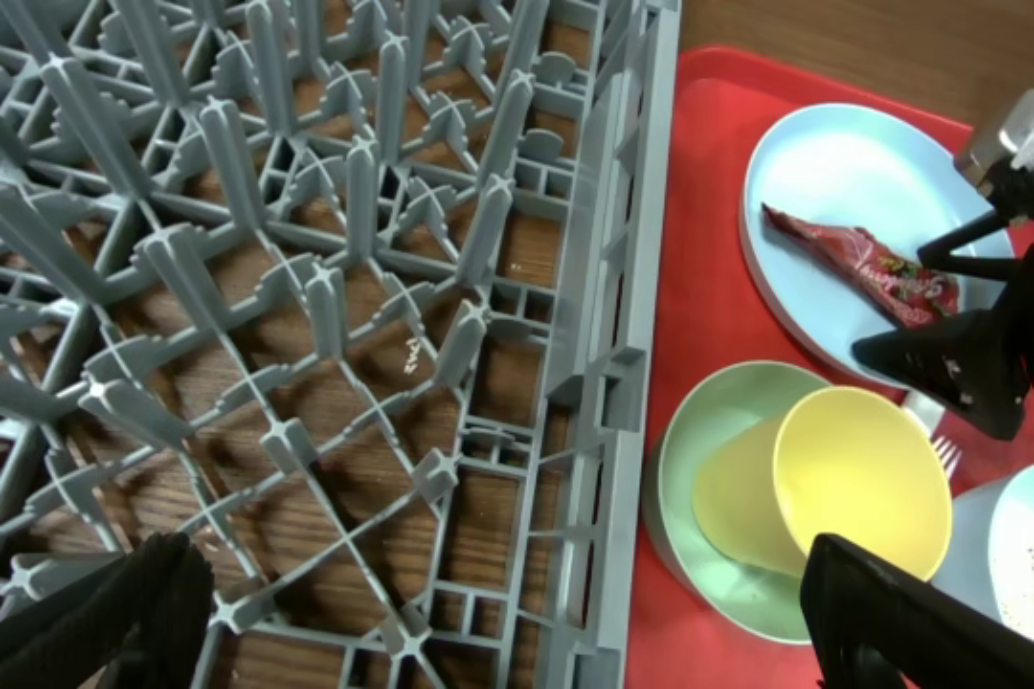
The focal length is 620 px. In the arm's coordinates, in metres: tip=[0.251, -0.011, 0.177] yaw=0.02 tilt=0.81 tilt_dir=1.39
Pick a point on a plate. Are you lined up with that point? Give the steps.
Plate: pixel (851, 173)
Spot straight below the gripper: (413, 562)
Gap right in the picture ≈ 0.264 m
Gap up in the picture ≈ 0.236 m
Picture right, in the arm's axes = (cos(yaw), sin(yaw)) = (cos(0.02), sin(0.02)) = (1.000, 0.020)
Picture up, in the arm's axes = (-sin(yaw), cos(yaw)) = (-0.020, 1.000)
Move = gap right × picture right + gap up × picture up = 0.264 × (1.000, 0.020) + 0.236 × (-0.020, 1.000) = (0.259, 0.241) m
Goal = tip + move = (0.251, -0.011) + (0.259, 0.241) = (0.510, 0.230) m
Distance to move = √(0.259² + 0.241²) = 0.354 m
Lined up (within 0.02 m)? 0.354 ≥ 0.02, so no
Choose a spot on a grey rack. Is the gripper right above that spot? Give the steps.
Grey rack: pixel (276, 288)
Spot straight below the gripper: (413, 562)
Gap right in the picture ≈ -0.068 m
Gap up in the picture ≈ 0.115 m
Picture right, in the arm's axes = (cos(yaw), sin(yaw)) = (cos(0.02), sin(0.02)) = (1.000, 0.020)
Picture up, in the arm's axes = (-sin(yaw), cos(yaw)) = (-0.020, 1.000)
Move = gap right × picture right + gap up × picture up = -0.068 × (1.000, 0.020) + 0.115 × (-0.020, 1.000) = (-0.070, 0.114) m
Goal = tip + move = (0.251, -0.011) + (-0.070, 0.114) = (0.181, 0.103) m
Distance to move = √((-0.070)² + 0.114²) = 0.134 m
Lined up (within 0.02 m)? 0.134 ≥ 0.02, so no
